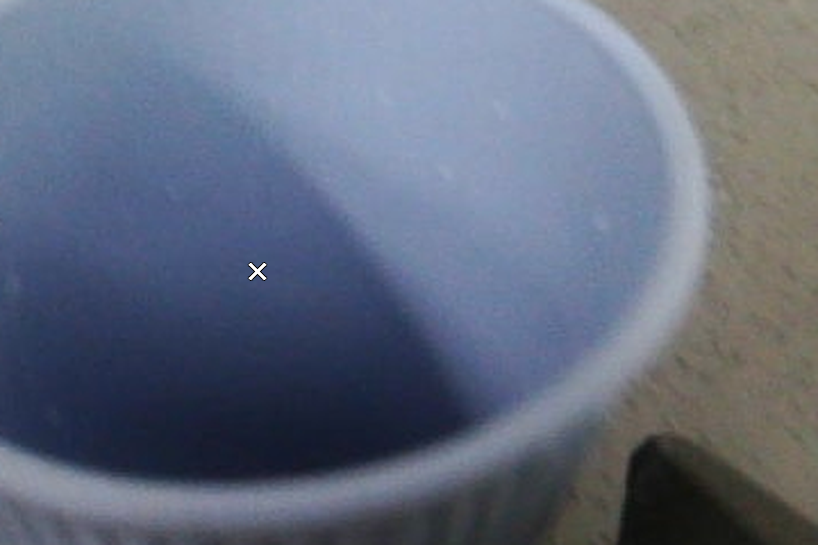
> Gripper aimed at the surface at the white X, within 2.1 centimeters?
yes
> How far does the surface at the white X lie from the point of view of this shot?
16 centimeters
